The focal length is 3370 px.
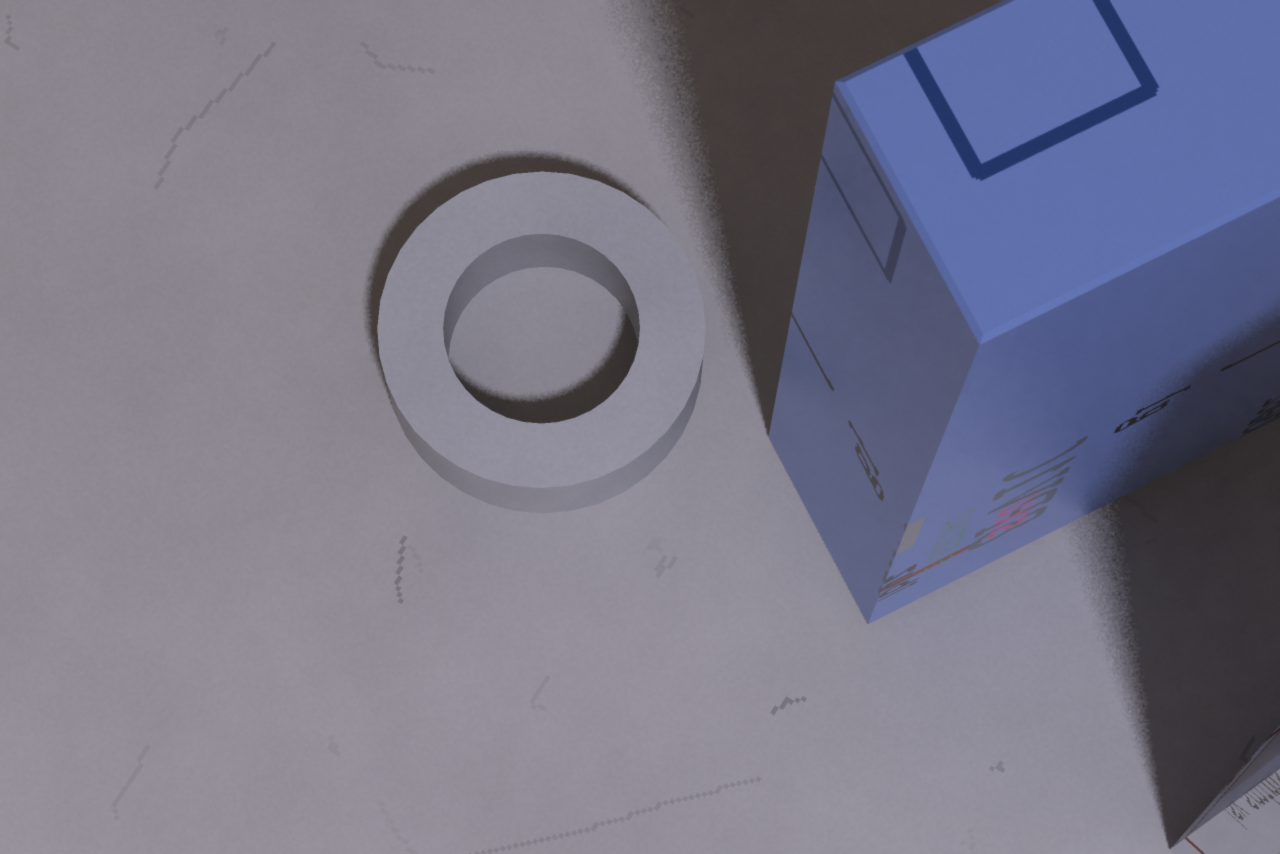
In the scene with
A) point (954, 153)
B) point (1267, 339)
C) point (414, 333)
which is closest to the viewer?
point (954, 153)

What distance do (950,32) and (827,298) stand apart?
72 mm

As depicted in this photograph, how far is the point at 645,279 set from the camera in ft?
1.805

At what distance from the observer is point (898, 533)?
0.490 m

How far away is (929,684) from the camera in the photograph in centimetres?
55.4

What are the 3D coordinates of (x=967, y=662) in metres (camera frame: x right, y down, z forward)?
(0.054, 0.039, 0.555)

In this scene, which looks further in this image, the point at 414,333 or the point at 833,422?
the point at 414,333

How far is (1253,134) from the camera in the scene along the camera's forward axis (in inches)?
15.38

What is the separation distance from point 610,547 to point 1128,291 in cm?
17.6

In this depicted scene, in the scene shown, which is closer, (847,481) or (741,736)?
(847,481)

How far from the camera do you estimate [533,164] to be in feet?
1.886

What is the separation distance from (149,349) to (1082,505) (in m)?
0.157

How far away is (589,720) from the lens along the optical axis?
552 mm

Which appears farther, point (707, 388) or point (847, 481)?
point (707, 388)

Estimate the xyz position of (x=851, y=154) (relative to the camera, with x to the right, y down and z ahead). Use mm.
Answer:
(25, -32, 402)

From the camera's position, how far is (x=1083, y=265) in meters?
0.387

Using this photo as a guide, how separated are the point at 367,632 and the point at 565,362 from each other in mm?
56

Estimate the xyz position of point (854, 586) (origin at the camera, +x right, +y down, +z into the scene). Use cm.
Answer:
(3.5, 2.6, 55.0)

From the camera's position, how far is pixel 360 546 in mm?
559

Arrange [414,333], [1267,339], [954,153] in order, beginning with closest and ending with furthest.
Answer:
[954,153] < [1267,339] < [414,333]

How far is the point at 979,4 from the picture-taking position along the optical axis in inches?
22.93

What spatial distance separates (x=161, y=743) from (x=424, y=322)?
0.081m

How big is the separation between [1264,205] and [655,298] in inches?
6.86
